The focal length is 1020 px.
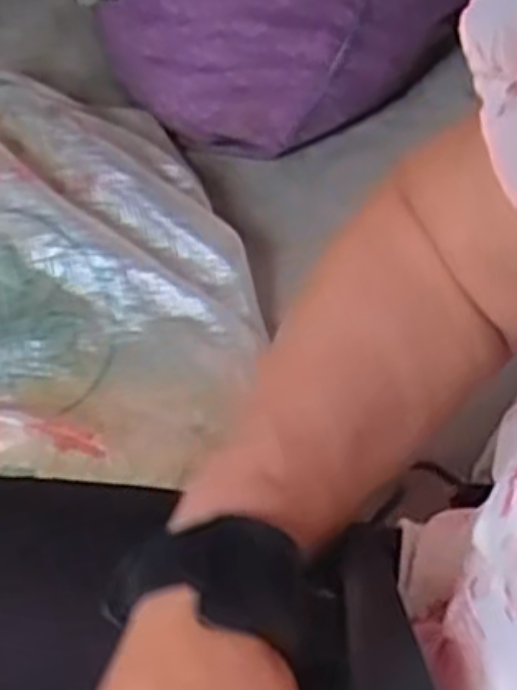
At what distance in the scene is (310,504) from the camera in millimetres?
332

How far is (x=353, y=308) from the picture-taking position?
0.38 metres

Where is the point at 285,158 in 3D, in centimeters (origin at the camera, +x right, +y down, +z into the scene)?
(3.5, -23.9, 130.2)

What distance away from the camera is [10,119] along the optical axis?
107.7 centimetres

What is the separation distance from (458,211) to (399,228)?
1.04 inches

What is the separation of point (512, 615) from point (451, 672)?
0.05m

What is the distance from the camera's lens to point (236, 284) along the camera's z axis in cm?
100.8

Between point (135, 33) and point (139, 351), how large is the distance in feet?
1.76

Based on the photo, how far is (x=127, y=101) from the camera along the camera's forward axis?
1270 millimetres

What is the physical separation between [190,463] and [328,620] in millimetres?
504

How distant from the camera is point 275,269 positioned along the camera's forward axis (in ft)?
3.66

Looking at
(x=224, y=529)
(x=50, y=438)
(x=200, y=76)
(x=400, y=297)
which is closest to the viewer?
(x=224, y=529)

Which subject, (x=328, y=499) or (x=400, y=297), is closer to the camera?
(x=328, y=499)

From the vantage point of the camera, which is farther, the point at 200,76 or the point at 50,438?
the point at 200,76

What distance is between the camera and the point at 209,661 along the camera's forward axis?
270mm

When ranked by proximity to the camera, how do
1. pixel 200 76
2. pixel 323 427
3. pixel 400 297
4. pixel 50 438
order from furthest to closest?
1. pixel 200 76
2. pixel 50 438
3. pixel 400 297
4. pixel 323 427

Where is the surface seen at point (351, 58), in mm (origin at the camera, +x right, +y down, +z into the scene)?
(119, -366, 1290)

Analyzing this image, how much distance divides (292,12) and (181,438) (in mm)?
652

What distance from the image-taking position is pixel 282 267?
1.12m

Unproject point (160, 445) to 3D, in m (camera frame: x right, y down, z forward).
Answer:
(-0.079, 0.081, 0.827)

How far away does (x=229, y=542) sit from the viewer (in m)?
0.30

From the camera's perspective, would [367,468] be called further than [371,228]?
No

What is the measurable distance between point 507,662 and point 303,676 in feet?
0.21
